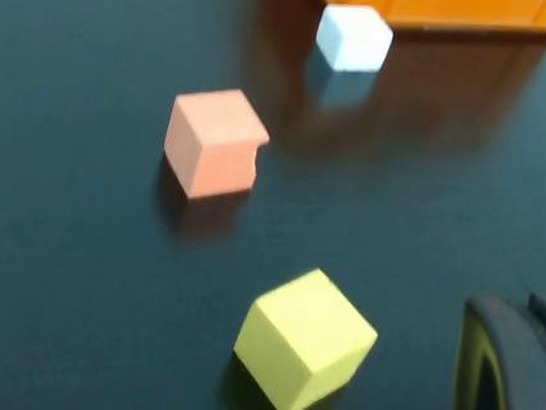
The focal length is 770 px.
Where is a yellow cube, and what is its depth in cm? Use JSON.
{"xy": [306, 339], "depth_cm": 29.5}
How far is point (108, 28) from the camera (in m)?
0.482
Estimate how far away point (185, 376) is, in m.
0.314
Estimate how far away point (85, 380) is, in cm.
30.3
